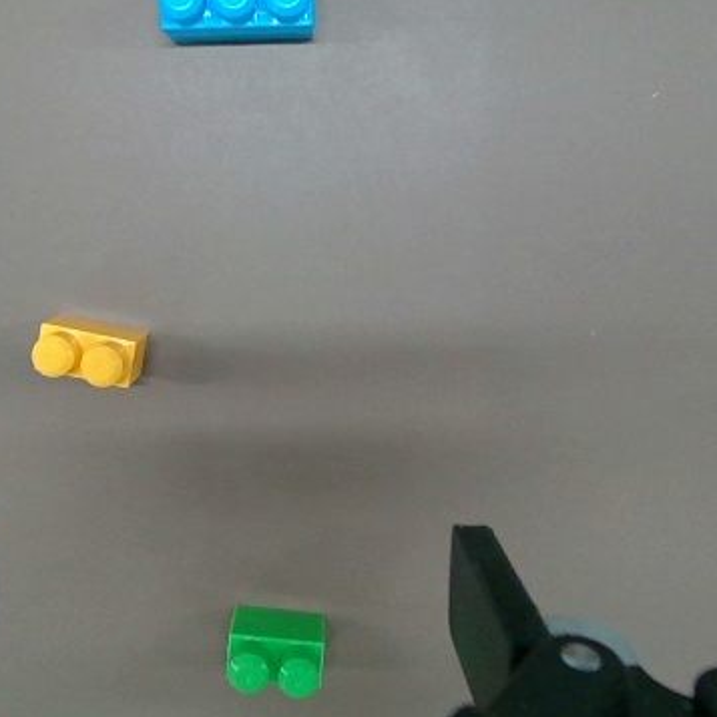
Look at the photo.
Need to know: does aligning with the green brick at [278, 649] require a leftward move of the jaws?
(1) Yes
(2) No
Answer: 2
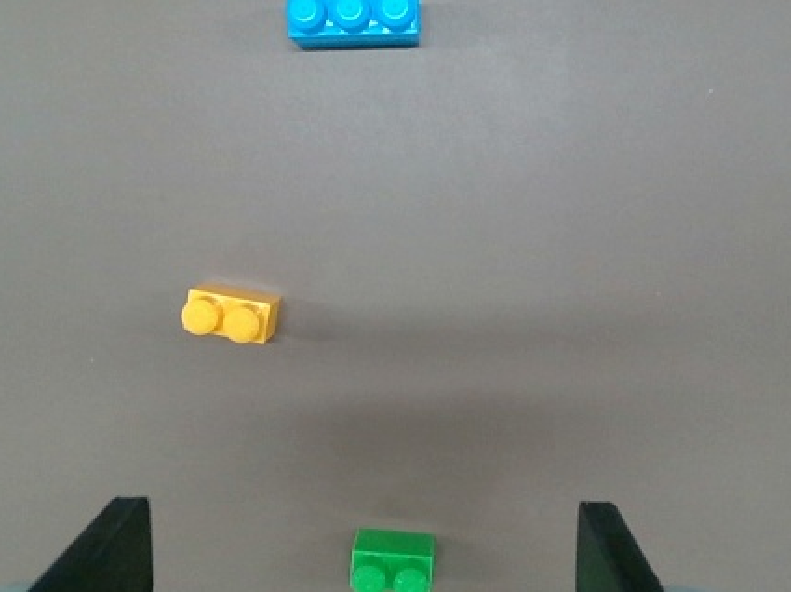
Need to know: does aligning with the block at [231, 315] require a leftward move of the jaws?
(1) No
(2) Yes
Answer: 2
